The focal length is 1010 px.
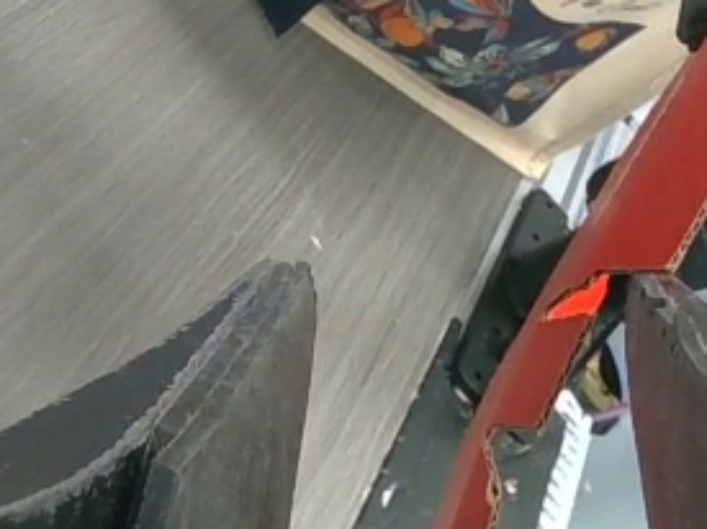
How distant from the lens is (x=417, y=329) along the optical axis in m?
0.589

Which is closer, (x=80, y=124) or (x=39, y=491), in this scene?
(x=39, y=491)

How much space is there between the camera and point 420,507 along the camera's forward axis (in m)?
0.536

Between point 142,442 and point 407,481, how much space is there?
46.6 cm

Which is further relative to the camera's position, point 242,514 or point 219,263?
point 219,263

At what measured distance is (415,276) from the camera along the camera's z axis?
0.606 m

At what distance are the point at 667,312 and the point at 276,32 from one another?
0.516 metres

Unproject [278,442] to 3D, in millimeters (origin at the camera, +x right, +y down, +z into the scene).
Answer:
(-8, 20, 122)

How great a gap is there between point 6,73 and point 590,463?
41.3cm

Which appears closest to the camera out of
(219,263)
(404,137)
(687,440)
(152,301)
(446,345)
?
(687,440)

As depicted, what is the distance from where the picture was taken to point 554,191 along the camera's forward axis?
744 mm

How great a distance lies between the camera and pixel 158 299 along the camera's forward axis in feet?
1.569

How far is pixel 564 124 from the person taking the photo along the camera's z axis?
68.9cm

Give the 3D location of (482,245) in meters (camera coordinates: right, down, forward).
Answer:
(0.085, -0.013, 0.663)

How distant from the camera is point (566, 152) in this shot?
785mm

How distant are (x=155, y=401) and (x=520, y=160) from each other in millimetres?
649

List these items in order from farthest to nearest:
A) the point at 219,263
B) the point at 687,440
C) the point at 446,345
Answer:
the point at 446,345, the point at 219,263, the point at 687,440

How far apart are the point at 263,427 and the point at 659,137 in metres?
0.105

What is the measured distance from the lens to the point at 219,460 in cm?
9.4

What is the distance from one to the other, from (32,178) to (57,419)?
0.389 metres

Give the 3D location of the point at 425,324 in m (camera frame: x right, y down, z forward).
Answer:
(0.043, 0.035, 0.595)

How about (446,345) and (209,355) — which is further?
(446,345)

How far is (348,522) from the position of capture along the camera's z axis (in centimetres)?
50.0
